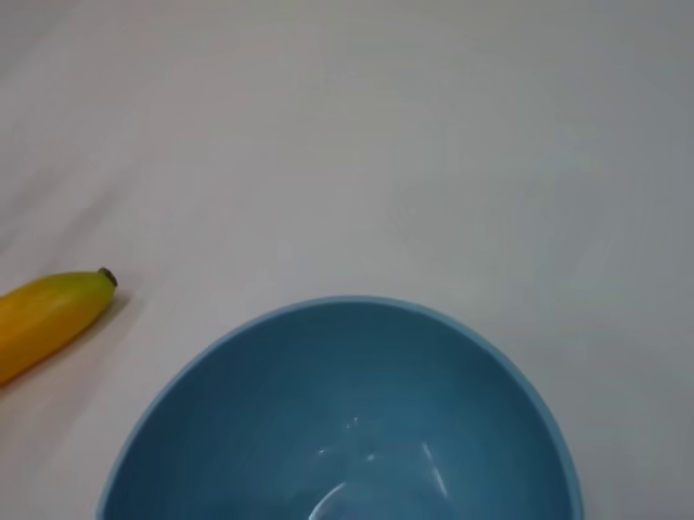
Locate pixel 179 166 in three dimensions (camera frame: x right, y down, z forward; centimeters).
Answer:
(-12.6, -6.9, 47.3)

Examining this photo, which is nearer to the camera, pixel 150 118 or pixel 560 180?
pixel 560 180

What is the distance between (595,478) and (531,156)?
0.610 feet

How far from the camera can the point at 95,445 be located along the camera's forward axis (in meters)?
0.36

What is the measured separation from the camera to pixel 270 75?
50.4cm

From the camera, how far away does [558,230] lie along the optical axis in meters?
0.35

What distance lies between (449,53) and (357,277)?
0.19 m

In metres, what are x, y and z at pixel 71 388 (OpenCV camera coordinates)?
(-0.165, 0.074, 0.386)

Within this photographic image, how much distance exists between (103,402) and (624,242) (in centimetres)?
29.3

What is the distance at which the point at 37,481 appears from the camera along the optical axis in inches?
14.07

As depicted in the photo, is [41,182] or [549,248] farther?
[41,182]

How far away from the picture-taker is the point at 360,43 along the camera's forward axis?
49.4 centimetres

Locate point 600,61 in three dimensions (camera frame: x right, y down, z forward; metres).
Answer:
(0.153, -0.125, 0.412)

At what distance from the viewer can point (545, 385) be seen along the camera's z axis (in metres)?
0.30

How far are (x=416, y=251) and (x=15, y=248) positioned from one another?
11.69 inches

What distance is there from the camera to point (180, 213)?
44.4cm

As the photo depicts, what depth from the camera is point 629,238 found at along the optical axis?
0.33 metres

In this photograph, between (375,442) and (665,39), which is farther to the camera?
(665,39)

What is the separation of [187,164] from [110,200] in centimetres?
6.1

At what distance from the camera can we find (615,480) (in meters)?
0.27

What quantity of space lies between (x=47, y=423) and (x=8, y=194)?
0.22m
